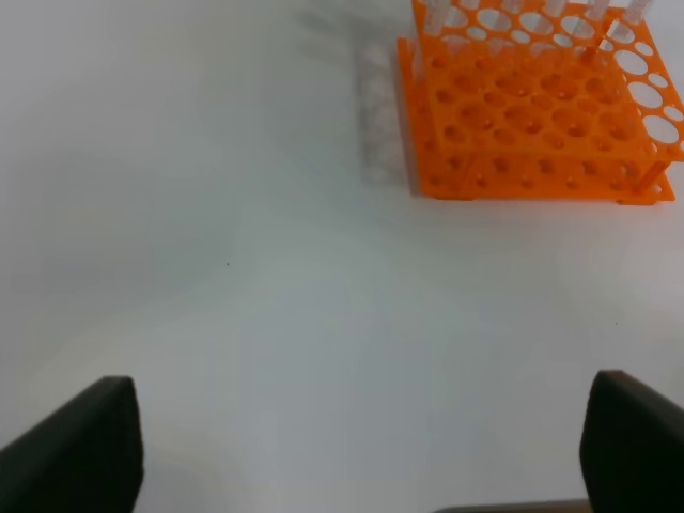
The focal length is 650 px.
Input: What's the z-distance of the point at (389,31) from the camera? Measure in cm.
Output: 59.2 centimeters.
Input: Under 30 centimeters from the camera, the point at (467,258)?
Output: No.
Input: how far away is the point at (389,31) from the point at (100,254)
Measure in cm.
Output: 33.2 centimeters.
Input: What depth would a depth sensor at the camera report for the point at (511,92)? Measure in cm.
Output: 51.6 centimeters.
Input: Let me know the depth of the point at (442,153). Measure in cm.
Output: 45.5 centimeters.
Input: In this image, is the point at (19,370) over 20 centimeters away from the camera?
Output: Yes.
Input: Depth to the point at (100,254), please. Measure in cm.
Output: 41.6 centimeters.
Input: So how far away from us is the point at (426,279) in this picture? Measure in cm.
Output: 45.1 centimeters.
